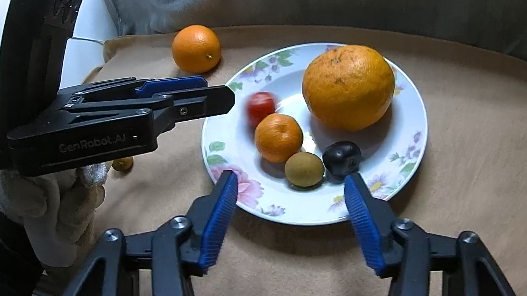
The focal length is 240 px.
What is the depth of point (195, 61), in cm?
27.4
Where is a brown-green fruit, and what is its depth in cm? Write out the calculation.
Location: (304, 169)
Opposite edges: (284, 170), (324, 170)
Size in the image = 324 - 284 = 40 px
Real size ≈ 2.9 cm
Distance from the camera = focal length · real size / size in the image = 240 · 2.9 / 40 = 17.4 cm
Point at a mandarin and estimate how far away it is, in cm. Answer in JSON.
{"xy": [279, 137], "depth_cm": 17.4}
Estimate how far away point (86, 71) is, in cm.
39.6
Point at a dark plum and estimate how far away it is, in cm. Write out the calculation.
Location: (342, 157)
Opposite edges: (326, 169), (359, 148)
Size in the image = √((359 - 326)² + (169 - 148)²) = 39 px
Real size ≈ 2.8 cm
Distance from the camera = focal length · real size / size in the image = 240 · 2.8 / 39 = 17.2 cm
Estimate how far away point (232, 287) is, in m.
0.131
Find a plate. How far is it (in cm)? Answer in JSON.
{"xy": [228, 139], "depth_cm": 19.6}
